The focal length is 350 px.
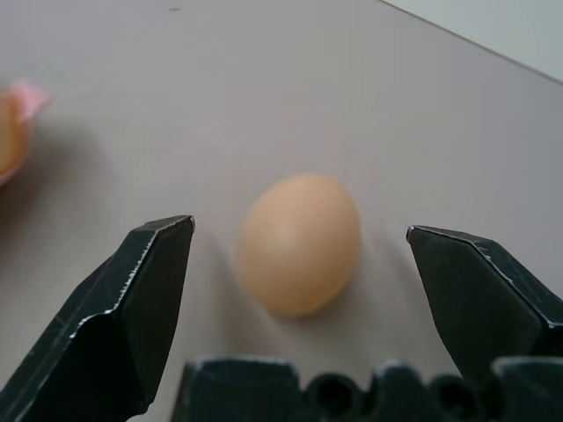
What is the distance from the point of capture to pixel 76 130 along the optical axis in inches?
5.50

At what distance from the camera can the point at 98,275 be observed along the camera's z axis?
0.206ft

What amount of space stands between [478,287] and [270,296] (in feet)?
0.190

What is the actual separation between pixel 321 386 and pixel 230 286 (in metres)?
0.063

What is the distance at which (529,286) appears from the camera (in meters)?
0.062

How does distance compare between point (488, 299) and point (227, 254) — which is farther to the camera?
point (227, 254)

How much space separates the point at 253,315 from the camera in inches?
4.52

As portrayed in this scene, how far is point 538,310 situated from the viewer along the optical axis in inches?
2.28

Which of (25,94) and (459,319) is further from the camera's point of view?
(25,94)

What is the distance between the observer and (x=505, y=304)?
63mm

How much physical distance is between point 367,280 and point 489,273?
0.189 feet

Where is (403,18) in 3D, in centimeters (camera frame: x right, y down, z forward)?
(7.9, -12.0, 21.5)

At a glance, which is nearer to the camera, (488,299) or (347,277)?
(488,299)

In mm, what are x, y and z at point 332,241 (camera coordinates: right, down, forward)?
(17, 10, 107)

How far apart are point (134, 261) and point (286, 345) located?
0.217 feet

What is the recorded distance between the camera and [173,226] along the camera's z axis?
0.082 m

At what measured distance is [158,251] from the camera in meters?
0.070

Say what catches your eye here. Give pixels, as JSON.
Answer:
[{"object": "table", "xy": [263, 79]}]
